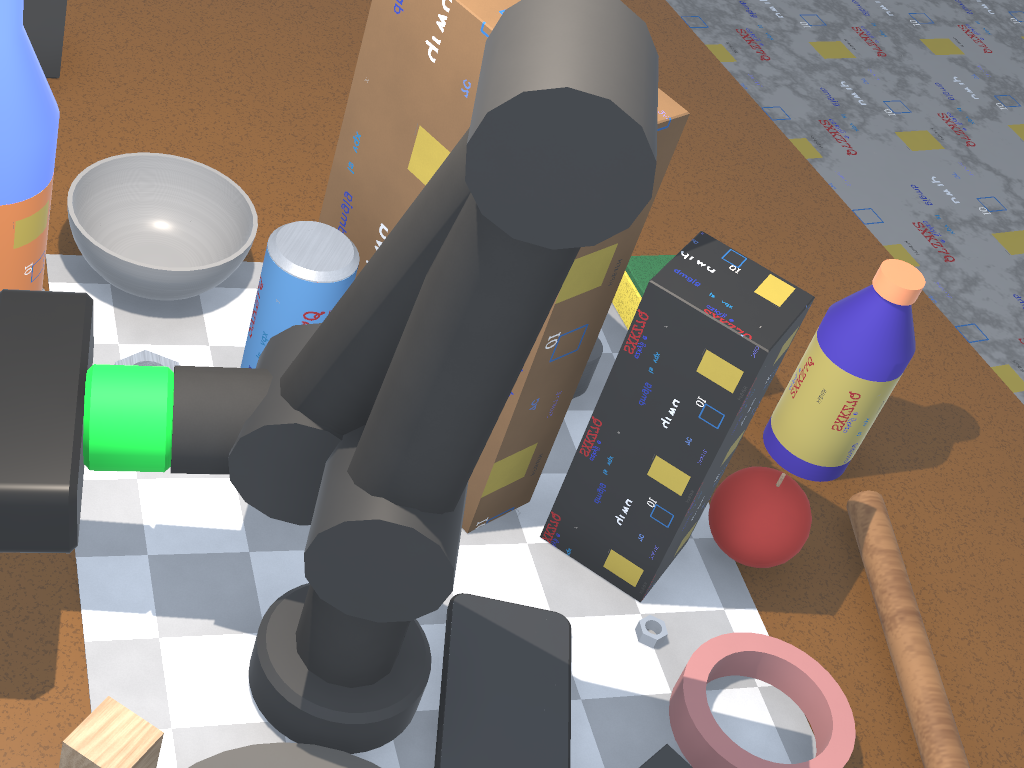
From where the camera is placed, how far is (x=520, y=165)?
58.4 cm

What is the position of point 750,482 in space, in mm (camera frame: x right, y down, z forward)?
(147, 61, 981)

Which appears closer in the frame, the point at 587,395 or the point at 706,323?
the point at 706,323

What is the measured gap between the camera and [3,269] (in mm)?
868

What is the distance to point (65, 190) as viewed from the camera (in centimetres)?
109.5

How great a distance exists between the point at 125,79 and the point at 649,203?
0.537 metres

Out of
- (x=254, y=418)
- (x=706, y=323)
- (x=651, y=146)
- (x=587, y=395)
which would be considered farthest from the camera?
(x=587, y=395)

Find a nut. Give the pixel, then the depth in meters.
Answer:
(653, 626), 0.944 meters

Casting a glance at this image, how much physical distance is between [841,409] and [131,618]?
1.553 ft

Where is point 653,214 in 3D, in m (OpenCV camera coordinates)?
(0.113, -0.135, 1.270)

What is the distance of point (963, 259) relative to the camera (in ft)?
8.885

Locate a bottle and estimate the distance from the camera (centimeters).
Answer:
(846, 376), 102.6 centimeters

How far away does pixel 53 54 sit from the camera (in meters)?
1.168

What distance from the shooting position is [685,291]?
2.763 feet

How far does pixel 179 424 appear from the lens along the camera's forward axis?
0.775 metres

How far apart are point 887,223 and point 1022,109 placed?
0.651m

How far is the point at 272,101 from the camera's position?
1240 millimetres

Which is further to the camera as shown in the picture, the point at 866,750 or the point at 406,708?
the point at 866,750

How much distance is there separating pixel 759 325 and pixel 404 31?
24.8 cm
